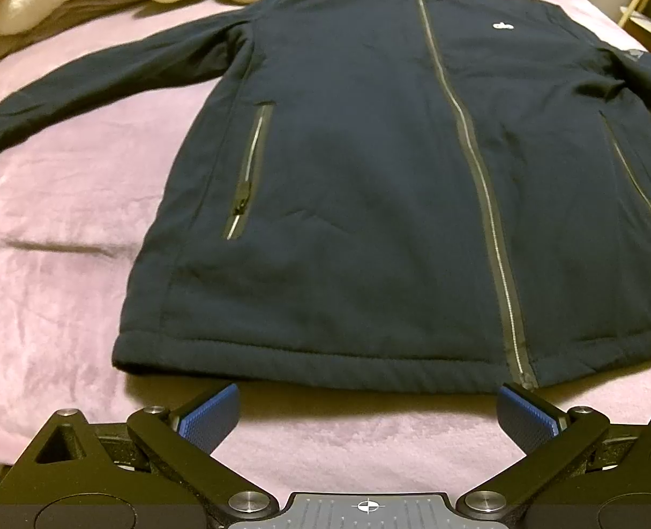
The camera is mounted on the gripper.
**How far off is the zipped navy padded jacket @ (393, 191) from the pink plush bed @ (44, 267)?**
I get 290 millimetres.

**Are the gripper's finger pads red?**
No, they're blue.

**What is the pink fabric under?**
A dark zipped jacket.

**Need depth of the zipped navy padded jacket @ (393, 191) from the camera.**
The depth is 277 millimetres.

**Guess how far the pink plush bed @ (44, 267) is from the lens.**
The camera is 279 millimetres from the pink plush bed @ (44, 267).

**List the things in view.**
Dark jacket, pink blanket, gripper with two fingers.

